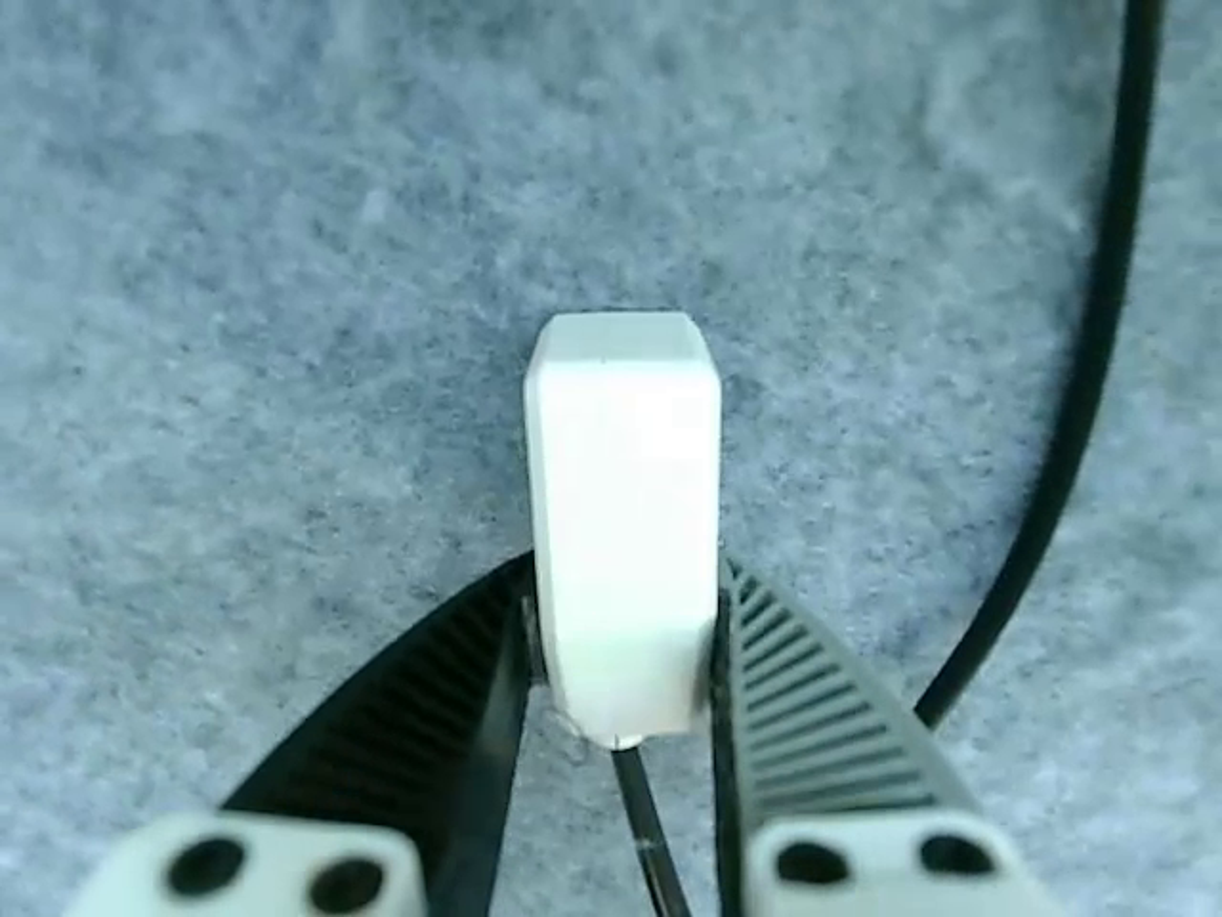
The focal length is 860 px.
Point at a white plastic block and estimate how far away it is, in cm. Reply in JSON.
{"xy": [623, 497], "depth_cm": 10.1}
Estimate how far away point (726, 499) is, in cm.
12.8
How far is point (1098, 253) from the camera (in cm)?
10.9
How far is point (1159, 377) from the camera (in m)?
0.117
